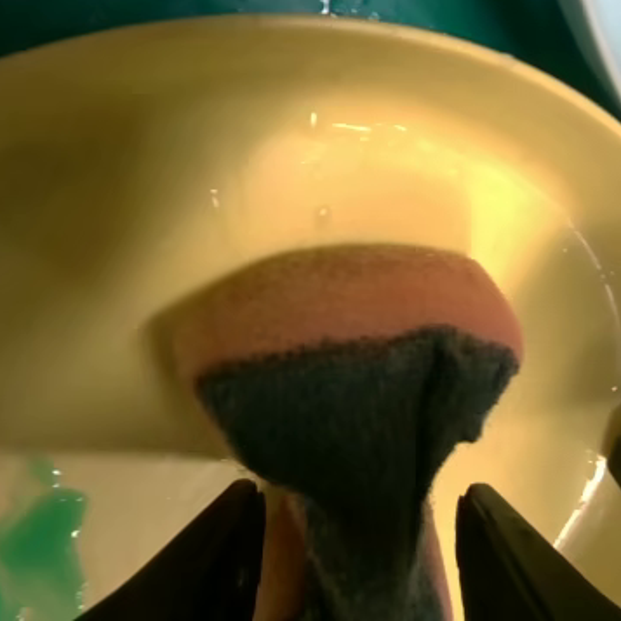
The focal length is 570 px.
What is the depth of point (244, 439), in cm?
7.2
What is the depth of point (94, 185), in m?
0.078
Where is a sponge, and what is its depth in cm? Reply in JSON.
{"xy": [347, 348], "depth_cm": 6.9}
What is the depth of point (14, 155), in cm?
7.0
